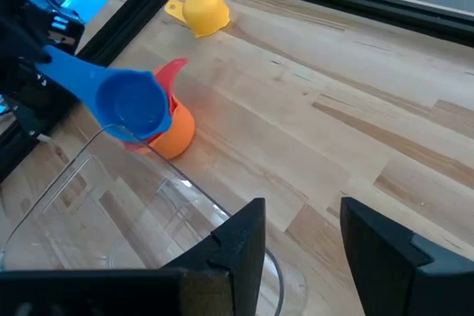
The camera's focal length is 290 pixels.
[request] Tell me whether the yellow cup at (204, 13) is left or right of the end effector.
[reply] left
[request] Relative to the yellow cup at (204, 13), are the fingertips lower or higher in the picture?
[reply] lower
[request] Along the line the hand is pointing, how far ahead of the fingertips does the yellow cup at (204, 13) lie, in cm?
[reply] 39.3 centimetres
